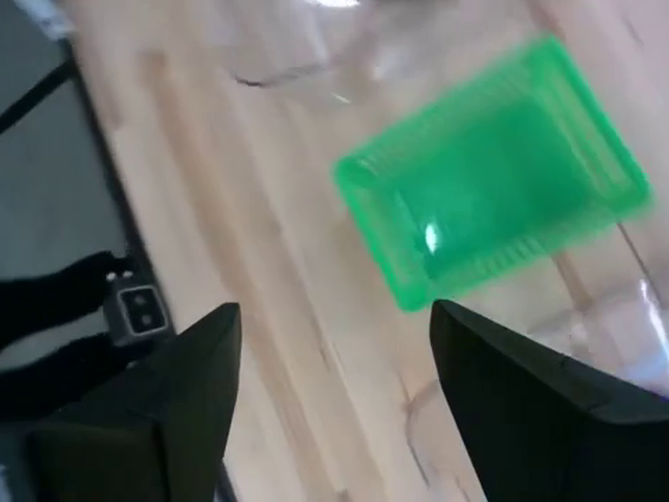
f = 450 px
Estimate depth: pixel x=459, y=473. Answer in centimeters.
Answer:
around 34.0 cm
Which lies at a shorter distance from the camera: pixel x=439, y=354 or pixel x=148, y=163?
Answer:
pixel x=439, y=354
Can you tell me whether pixel x=208, y=318 or pixel x=420, y=177 is closer to the camera?
Answer:
pixel x=208, y=318
So is pixel x=264, y=368 further from the camera than 60 cm, would you say? Return a boolean.
Answer:
false
